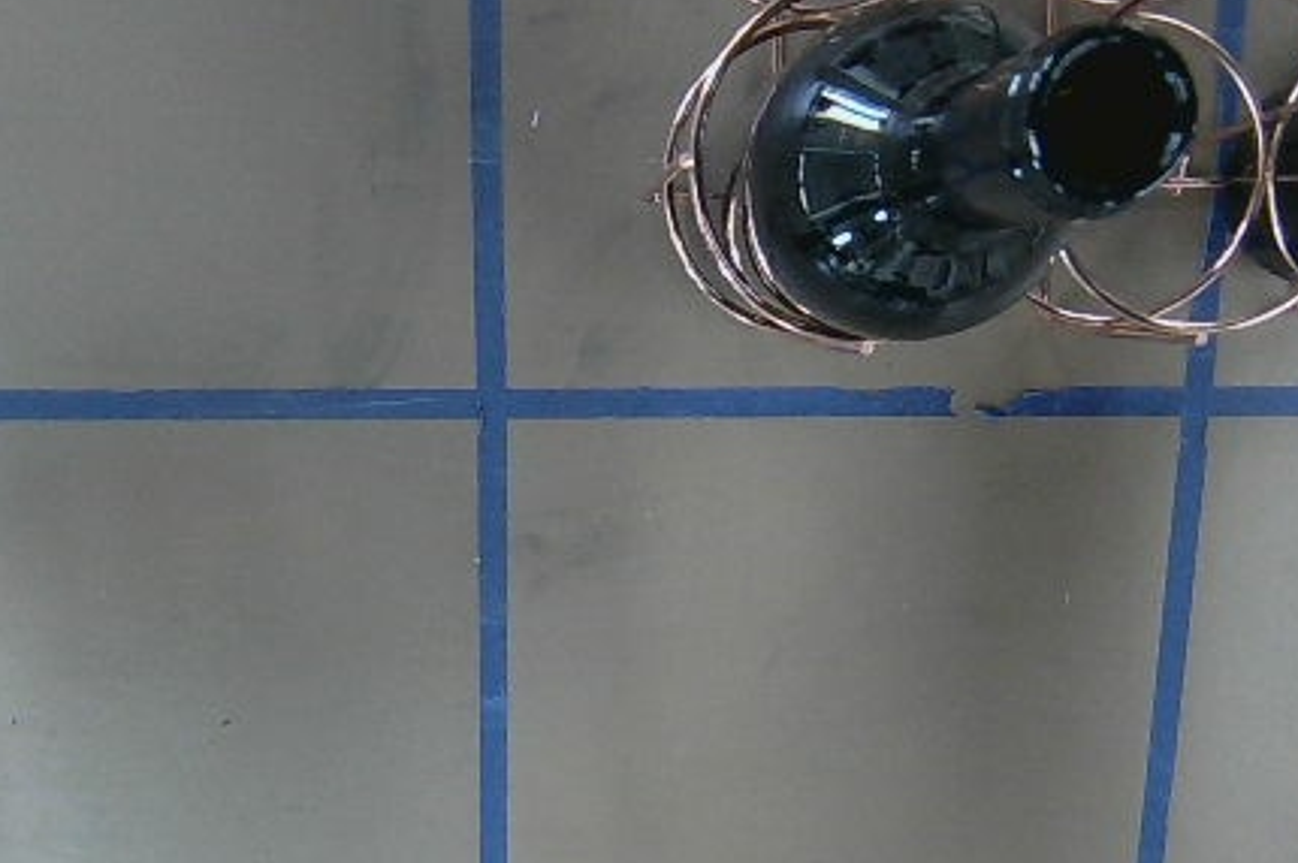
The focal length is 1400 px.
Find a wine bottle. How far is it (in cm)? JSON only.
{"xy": [931, 149], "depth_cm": 25.5}
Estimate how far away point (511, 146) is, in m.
0.445
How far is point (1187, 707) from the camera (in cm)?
49.4
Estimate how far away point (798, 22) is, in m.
0.389
